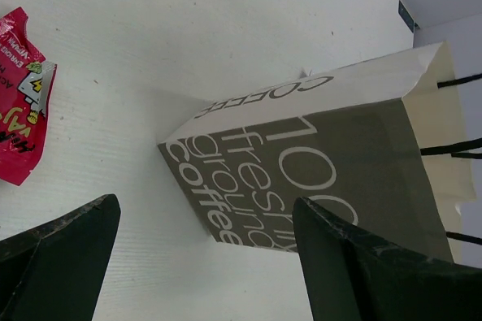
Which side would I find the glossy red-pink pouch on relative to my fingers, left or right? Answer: left
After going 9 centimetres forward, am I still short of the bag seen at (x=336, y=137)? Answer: no
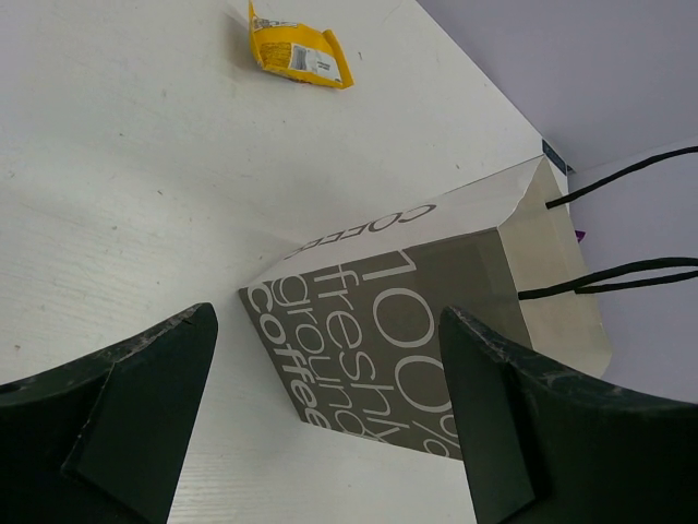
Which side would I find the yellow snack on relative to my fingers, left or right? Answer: left
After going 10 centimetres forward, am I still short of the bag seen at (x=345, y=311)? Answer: no
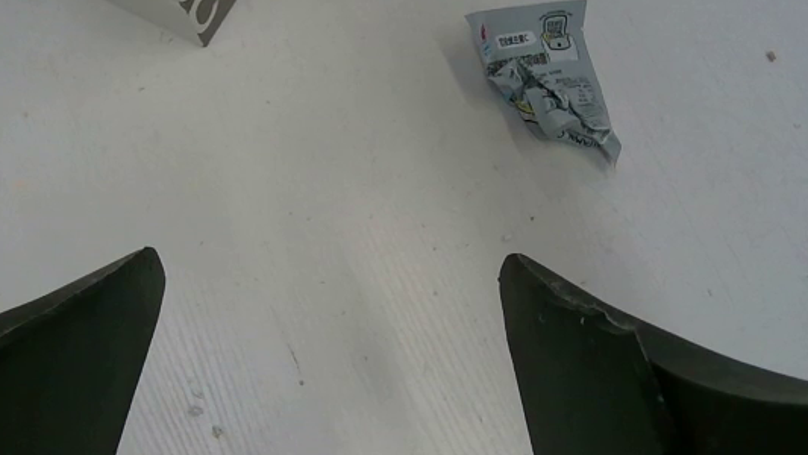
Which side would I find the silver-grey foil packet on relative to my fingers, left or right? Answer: right
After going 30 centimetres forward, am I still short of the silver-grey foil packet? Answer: no
